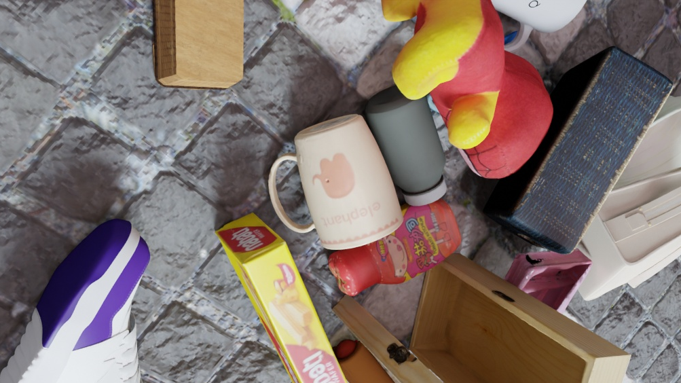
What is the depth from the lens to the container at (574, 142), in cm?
63.1
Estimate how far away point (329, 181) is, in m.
0.522
